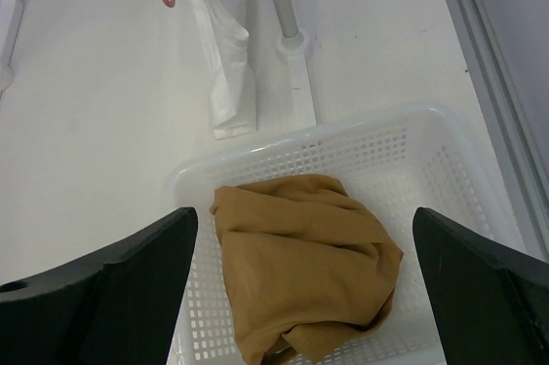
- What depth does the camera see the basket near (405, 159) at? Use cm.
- 50.7 centimetres.
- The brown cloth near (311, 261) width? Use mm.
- 201 millimetres.
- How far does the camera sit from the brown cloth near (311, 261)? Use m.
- 0.413 metres.
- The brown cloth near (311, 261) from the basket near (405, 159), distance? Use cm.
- 19.3 centimetres.
